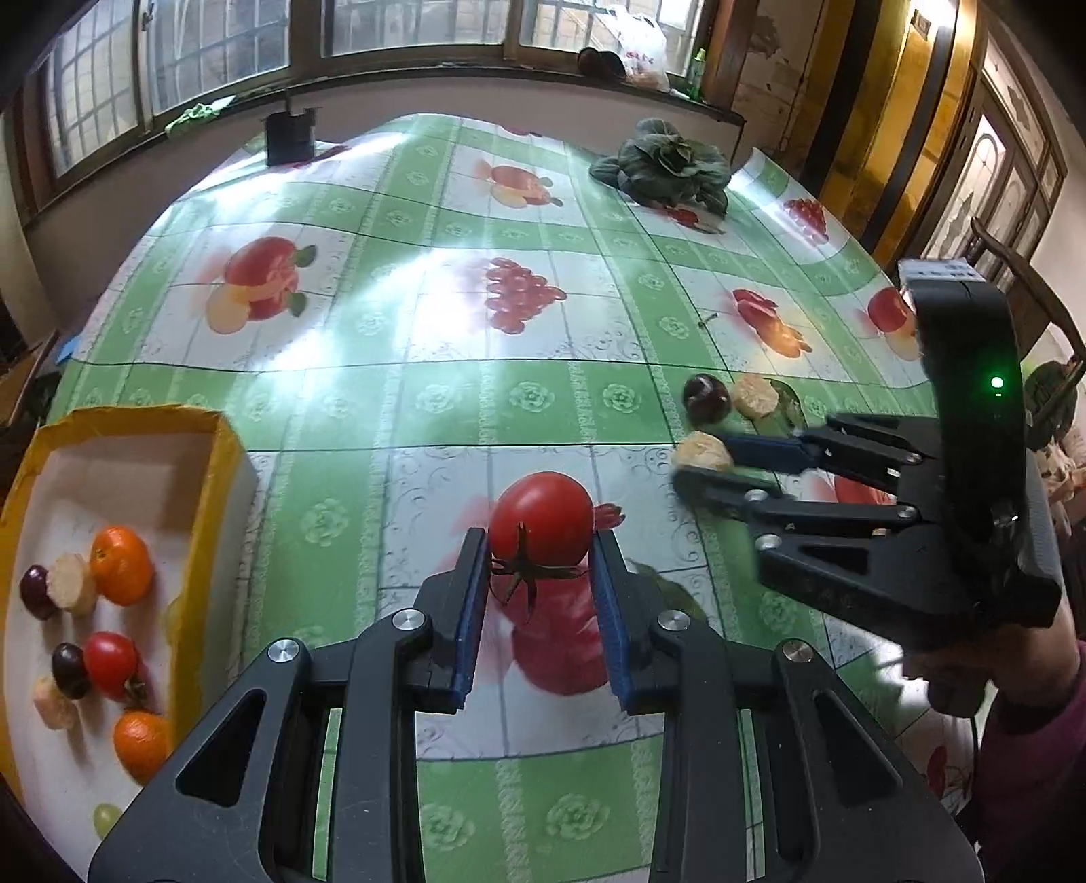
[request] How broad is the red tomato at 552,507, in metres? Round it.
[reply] 0.03 m
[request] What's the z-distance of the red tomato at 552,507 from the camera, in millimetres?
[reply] 112 mm
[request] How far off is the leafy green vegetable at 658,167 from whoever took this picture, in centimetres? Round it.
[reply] 40 cm
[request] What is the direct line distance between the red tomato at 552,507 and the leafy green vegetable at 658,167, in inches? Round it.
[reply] 18 in
